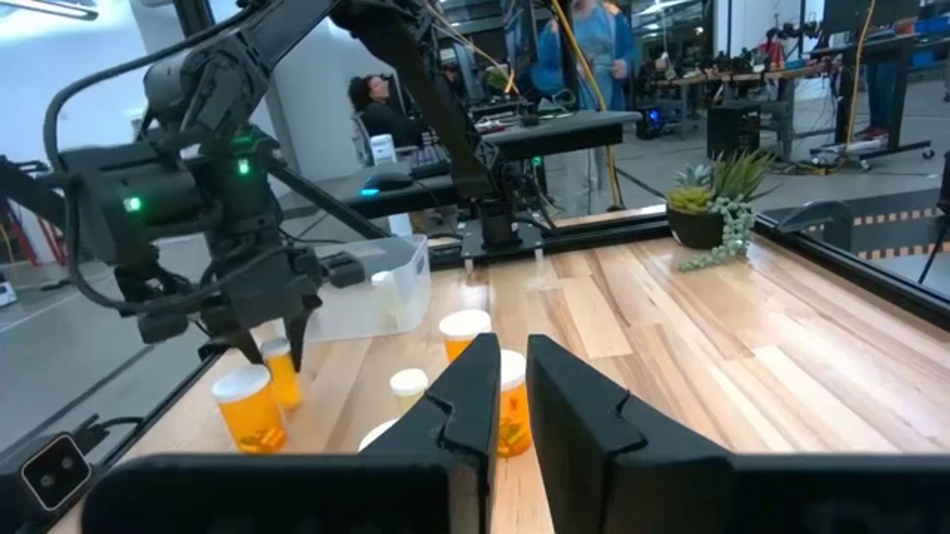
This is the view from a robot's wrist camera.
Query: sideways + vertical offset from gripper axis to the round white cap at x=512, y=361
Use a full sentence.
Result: Aligning the claw with the round white cap at x=512, y=361 in the gripper frame takes 0.7 inches right and 5.1 inches down.
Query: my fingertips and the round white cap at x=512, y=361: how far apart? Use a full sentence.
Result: The round white cap at x=512, y=361 is located 9.7 inches from the end effector's fingertips.
